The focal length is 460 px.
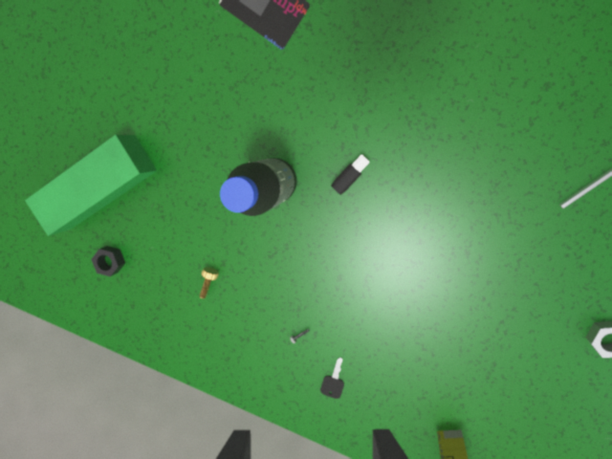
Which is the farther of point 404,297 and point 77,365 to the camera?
point 77,365

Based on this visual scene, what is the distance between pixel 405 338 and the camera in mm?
526

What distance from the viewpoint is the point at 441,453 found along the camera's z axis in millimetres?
502

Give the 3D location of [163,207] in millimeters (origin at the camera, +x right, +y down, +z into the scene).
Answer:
(-171, -27, 550)

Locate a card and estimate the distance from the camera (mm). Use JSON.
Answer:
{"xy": [269, 16], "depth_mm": 482}

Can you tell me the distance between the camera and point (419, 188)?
48.9 cm

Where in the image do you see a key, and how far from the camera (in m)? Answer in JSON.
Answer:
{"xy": [333, 382], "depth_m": 0.551}

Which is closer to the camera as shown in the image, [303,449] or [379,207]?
[379,207]

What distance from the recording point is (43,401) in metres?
0.765

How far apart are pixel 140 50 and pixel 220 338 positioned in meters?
0.353

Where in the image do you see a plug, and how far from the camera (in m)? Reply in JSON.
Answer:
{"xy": [349, 175], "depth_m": 0.488}

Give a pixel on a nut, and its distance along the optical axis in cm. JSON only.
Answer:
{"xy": [598, 336], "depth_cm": 46.9}

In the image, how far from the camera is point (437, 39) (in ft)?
1.500

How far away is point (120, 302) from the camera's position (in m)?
0.589

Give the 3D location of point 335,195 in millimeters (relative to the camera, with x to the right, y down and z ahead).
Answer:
(33, -38, 508)

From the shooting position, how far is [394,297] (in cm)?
51.9

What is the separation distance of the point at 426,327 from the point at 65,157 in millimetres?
479

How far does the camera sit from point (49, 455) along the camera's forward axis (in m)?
0.675

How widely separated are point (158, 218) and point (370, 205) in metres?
0.257

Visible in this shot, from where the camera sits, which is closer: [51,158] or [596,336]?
[596,336]

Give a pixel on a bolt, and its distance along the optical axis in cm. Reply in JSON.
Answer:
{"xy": [295, 338], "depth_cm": 54.5}

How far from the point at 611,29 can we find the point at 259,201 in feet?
1.203

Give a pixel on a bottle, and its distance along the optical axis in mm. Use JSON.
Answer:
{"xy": [258, 186], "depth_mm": 406}
